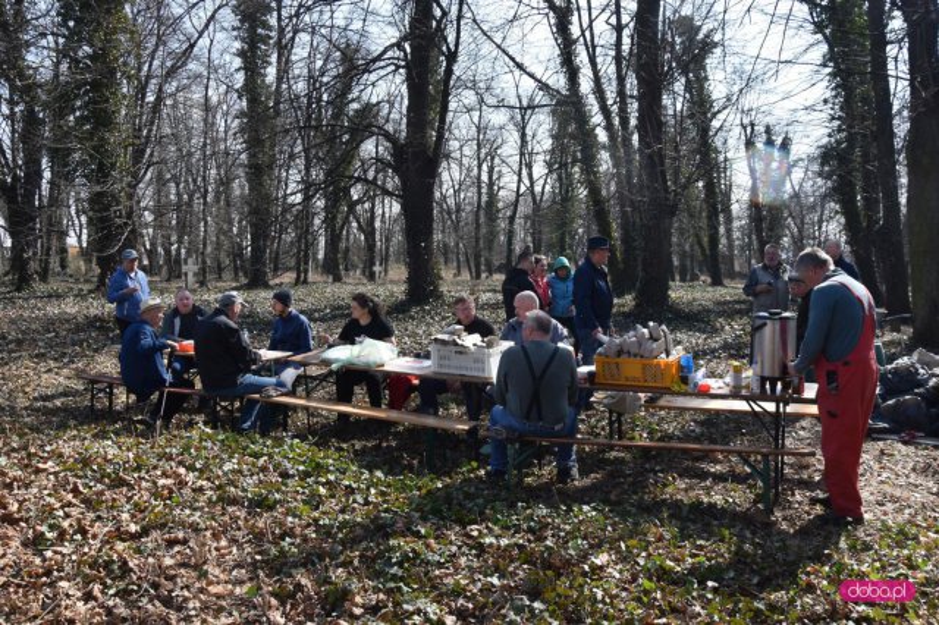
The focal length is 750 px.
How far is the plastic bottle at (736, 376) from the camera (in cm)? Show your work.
Edge pixels: (737, 361), (737, 392)
Real size ≈ 25.5 cm
Apparent size = 392 − 361 = 31 px
Depth = focal length × real size / apparent size = 750 × 25.5 / 31 = 616.9 cm
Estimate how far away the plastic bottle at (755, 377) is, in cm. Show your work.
Edge pixels: (756, 363), (754, 393)
Real size ≈ 23.5 cm
Apparent size = √((756 − 754)² + (393 − 363)²) = 30 px
Depth = focal length × real size / apparent size = 750 × 23.5 / 30 = 587.5 cm
